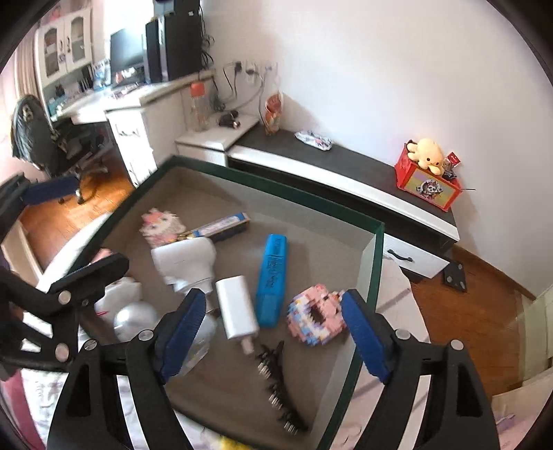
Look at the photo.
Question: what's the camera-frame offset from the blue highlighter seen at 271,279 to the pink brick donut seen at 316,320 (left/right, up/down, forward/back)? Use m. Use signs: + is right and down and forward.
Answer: 0.040, 0.033, -0.029

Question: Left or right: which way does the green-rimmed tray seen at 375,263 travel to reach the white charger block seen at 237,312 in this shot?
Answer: left

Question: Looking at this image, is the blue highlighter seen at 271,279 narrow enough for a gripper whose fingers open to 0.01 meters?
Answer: no

